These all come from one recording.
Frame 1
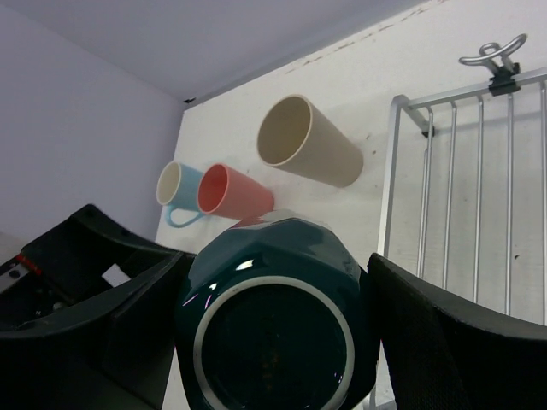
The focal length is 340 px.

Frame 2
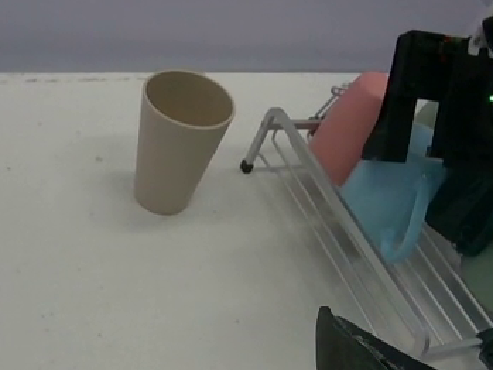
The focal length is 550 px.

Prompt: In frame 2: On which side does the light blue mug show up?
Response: right

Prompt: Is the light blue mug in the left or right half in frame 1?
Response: left

